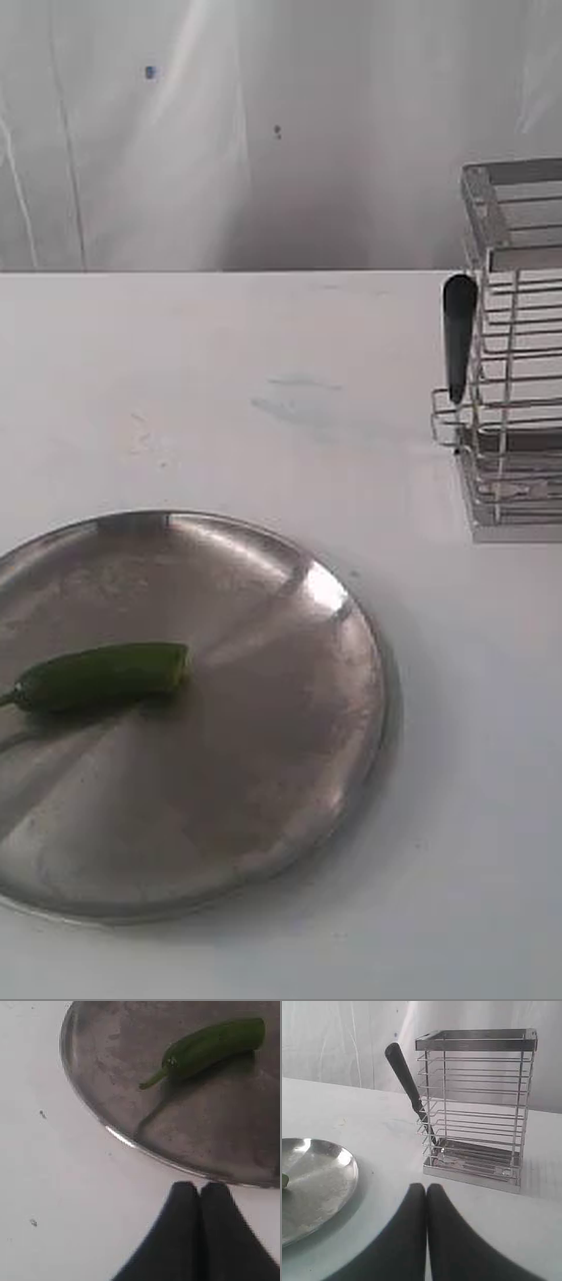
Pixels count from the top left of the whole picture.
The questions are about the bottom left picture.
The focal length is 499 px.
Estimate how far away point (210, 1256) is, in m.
0.085
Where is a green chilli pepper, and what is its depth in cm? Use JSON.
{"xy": [208, 1047], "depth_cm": 34.0}
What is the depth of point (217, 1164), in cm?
28.7
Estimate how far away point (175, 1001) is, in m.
0.422
